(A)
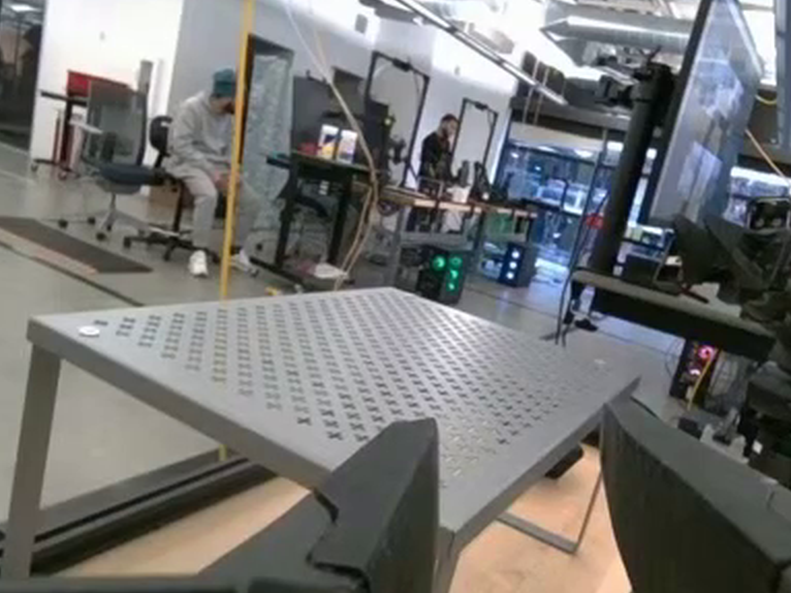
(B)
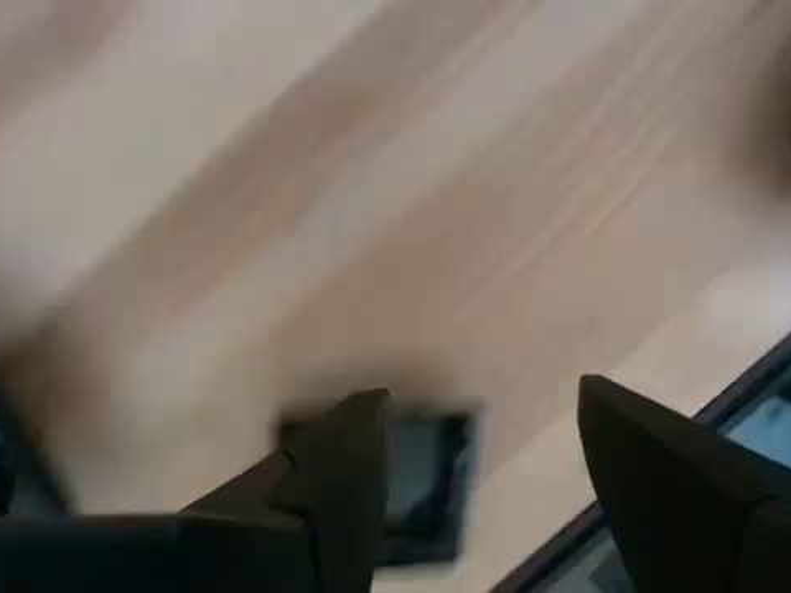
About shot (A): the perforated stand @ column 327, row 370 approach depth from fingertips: 214mm
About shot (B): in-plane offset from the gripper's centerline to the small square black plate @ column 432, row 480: left by 10mm, then down by 64mm
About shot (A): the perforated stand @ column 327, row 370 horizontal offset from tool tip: left by 74mm
